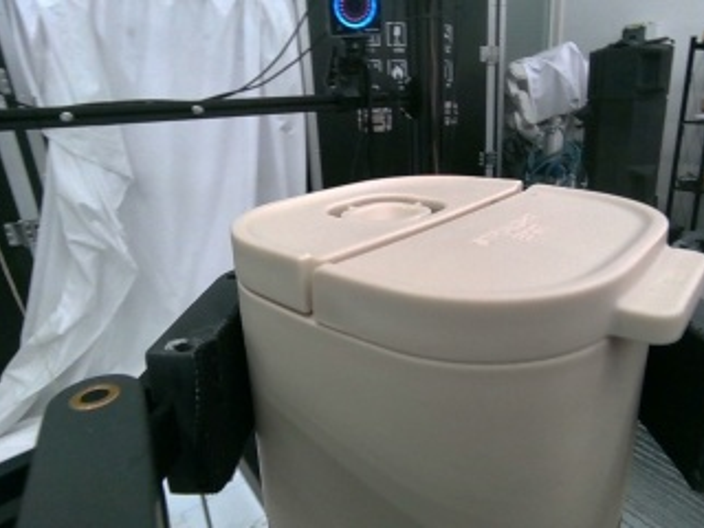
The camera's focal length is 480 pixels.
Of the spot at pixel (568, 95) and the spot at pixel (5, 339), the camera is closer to the spot at pixel (5, 339).
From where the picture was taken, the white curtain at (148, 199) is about 1.69 metres away.
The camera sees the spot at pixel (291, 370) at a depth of 0.07 metres.
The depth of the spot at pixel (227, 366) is 0.08 metres.
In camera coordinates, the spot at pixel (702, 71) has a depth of 2.46 metres.
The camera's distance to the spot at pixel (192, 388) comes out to 0.07 metres.
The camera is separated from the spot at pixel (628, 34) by 2.53 metres.
